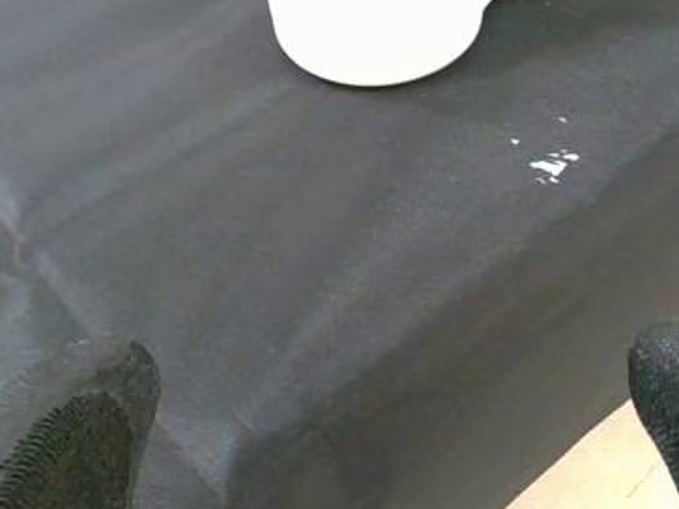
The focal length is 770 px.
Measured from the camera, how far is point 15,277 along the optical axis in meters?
0.200

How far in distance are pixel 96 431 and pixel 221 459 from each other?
93 millimetres

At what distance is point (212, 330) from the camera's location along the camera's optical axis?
7.44 inches

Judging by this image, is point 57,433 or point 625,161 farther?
point 625,161

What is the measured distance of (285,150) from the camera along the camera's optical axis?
0.717 ft

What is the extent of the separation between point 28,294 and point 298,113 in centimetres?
9.0

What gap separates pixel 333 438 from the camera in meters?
0.179

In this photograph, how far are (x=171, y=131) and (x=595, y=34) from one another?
0.131m

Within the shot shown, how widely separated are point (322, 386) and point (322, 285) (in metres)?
0.028

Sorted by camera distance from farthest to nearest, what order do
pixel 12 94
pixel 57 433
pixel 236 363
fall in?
pixel 12 94 > pixel 236 363 > pixel 57 433

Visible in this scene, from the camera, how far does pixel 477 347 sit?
19.9 cm

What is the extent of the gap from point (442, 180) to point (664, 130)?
6.5 cm

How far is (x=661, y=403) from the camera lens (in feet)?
0.297

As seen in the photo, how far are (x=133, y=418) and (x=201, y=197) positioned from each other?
5.00 inches

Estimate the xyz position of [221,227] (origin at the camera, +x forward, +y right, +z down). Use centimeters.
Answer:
(20.6, -3.1, -0.7)

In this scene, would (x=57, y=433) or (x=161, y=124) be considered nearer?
(x=57, y=433)

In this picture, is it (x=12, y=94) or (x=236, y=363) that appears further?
(x=12, y=94)

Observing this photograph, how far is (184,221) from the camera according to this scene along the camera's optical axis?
207 mm

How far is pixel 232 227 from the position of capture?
0.675ft

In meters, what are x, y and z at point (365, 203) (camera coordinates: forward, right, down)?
(0.208, 0.007, -0.014)

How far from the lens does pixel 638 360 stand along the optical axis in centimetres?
9.6

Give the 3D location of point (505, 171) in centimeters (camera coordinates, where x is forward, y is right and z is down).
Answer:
(21.1, 4.6, -2.3)

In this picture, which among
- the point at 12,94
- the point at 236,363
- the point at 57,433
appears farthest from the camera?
the point at 12,94
